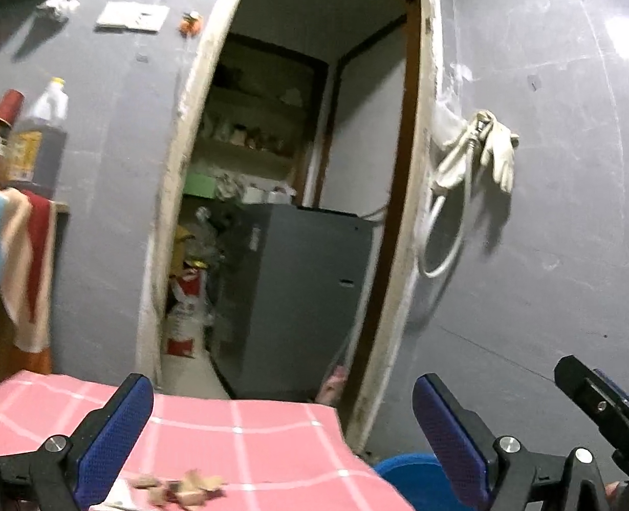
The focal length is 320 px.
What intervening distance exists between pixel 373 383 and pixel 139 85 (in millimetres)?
1107

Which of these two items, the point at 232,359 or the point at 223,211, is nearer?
the point at 232,359

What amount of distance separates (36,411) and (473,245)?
106.0 cm

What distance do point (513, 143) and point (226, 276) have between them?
132.8 centimetres

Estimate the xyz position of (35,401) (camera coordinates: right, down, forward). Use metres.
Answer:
(-0.318, 0.161, 0.223)

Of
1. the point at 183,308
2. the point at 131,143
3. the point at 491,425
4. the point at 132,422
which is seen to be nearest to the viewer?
the point at 132,422

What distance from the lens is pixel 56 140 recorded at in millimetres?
397

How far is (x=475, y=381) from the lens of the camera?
76.6 centimetres

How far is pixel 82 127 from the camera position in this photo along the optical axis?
52.1cm

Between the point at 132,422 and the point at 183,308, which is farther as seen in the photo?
the point at 183,308

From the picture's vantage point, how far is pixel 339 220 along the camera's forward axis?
1.273 meters

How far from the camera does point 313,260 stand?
48.31 inches

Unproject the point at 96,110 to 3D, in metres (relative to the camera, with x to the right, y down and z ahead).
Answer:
(-0.475, -0.348, 0.530)

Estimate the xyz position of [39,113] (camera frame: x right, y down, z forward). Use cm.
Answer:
(-49.5, -28.8, 37.1)

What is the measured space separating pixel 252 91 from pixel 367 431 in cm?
206.9

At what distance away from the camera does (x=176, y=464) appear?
0.829 ft

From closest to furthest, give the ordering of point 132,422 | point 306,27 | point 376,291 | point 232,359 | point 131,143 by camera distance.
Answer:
1. point 132,422
2. point 131,143
3. point 376,291
4. point 232,359
5. point 306,27

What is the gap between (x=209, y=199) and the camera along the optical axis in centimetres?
174.6

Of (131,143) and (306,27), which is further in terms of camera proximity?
(306,27)

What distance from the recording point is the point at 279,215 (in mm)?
1131

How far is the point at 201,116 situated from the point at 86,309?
1.598 m

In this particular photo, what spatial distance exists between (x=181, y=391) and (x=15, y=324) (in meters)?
1.026

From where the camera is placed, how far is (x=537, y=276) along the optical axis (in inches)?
26.16
